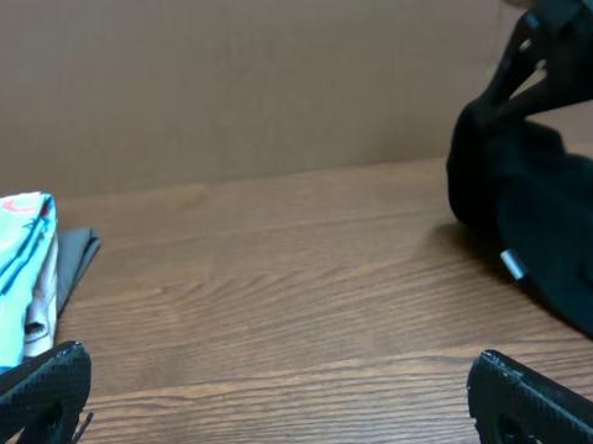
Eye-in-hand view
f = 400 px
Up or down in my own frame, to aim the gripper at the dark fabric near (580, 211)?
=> down
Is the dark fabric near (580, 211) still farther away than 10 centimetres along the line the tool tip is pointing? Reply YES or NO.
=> YES
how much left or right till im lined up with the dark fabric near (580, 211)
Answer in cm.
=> right 27.0 centimetres
